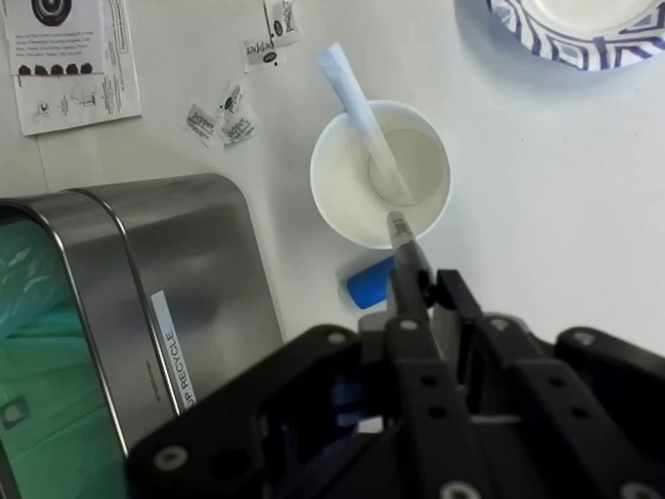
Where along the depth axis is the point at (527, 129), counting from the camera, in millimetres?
about 382 mm
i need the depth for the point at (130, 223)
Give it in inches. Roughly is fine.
about 12 in
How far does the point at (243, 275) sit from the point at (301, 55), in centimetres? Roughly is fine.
about 19 cm
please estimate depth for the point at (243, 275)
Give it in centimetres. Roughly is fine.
about 43 cm
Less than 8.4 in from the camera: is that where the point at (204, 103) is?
no
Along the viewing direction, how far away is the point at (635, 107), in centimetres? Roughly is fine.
about 36 cm
